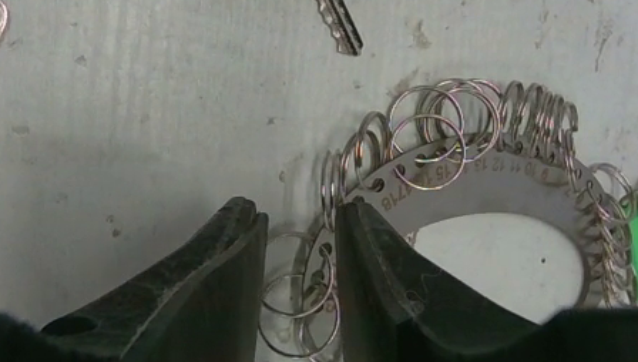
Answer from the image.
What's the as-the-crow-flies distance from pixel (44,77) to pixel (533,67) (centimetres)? 15.3
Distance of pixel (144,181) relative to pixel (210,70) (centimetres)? 3.2
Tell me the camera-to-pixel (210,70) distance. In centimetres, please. 15.7
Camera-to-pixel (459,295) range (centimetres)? 8.9
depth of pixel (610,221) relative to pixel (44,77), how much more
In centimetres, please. 9.9
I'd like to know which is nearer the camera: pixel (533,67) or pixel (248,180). pixel (248,180)
